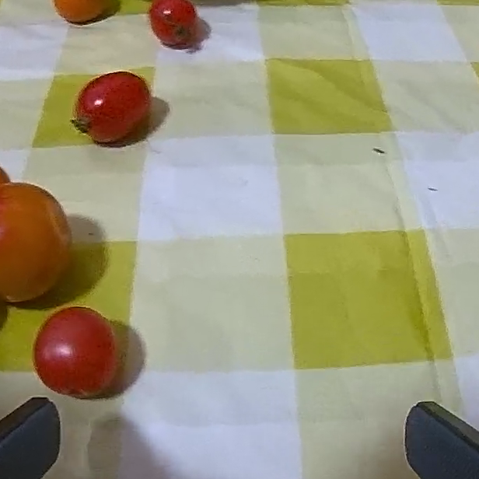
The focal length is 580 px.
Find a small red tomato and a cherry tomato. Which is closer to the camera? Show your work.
Small red tomato: at (76, 344), depth ≈ 17.4 cm
Cherry tomato: at (171, 15), depth ≈ 28.1 cm
Comparison: 17.4 < 28.1
Answer: small red tomato
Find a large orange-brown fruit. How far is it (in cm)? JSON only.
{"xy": [12, 242], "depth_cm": 18.4}
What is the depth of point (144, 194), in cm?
23.7
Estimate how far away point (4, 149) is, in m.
0.257
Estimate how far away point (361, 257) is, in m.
0.215
